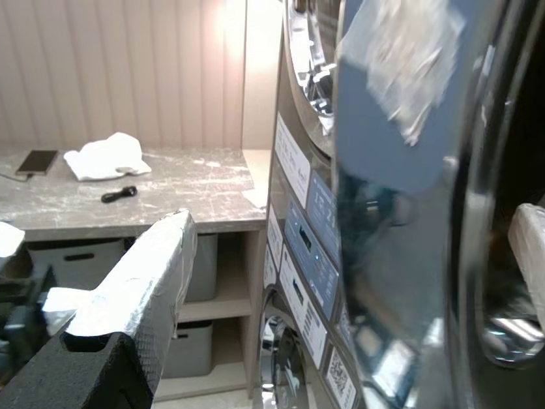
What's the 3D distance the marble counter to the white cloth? About 0.23 meters, straight-line.
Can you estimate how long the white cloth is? About 0.21 meters.
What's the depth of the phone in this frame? About 1.29 meters.
